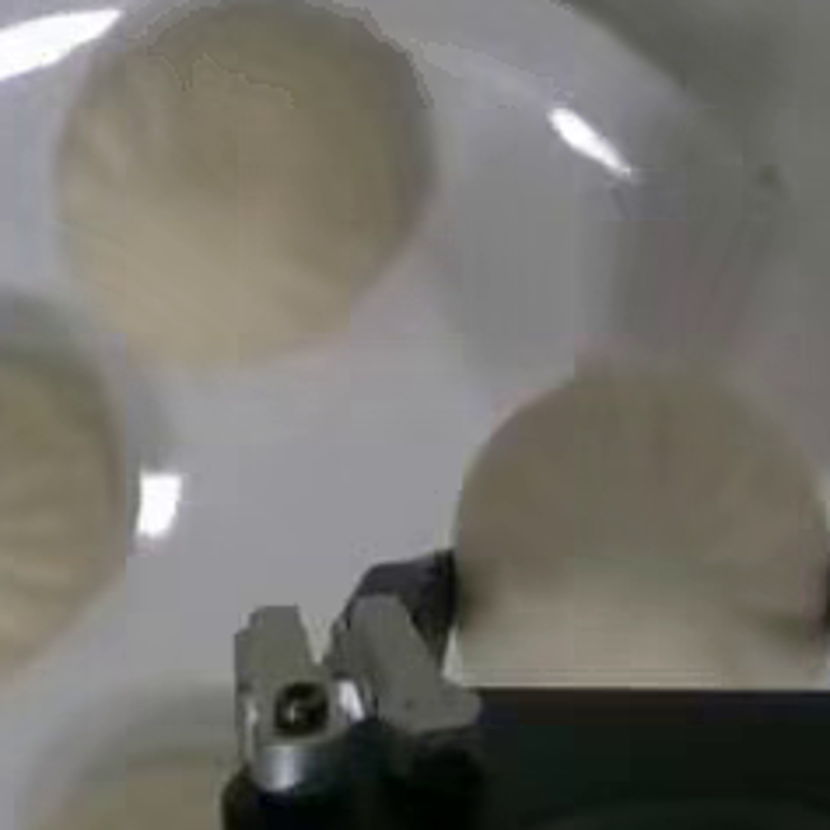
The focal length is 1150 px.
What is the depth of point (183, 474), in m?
0.310
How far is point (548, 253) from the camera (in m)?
0.316
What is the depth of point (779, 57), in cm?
33.3
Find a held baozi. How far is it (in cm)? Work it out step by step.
Pixel: (639, 530)
Endpoints: (457, 528), (828, 528)
Size in pixels = 828 − 457 = 371 px
Real size ≈ 7.3 cm
Depth = focal length × real size / size in pixels = 1150 × 7.3 / 371 = 22.6 cm
